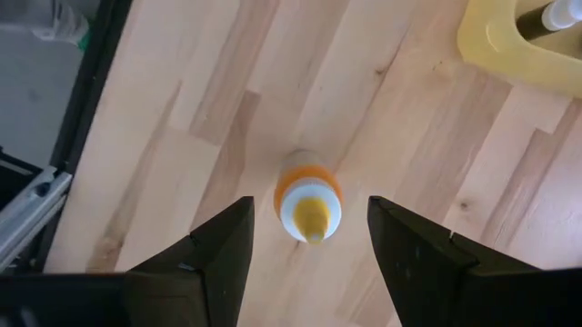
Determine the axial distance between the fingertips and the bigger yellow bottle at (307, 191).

~20 millimeters.

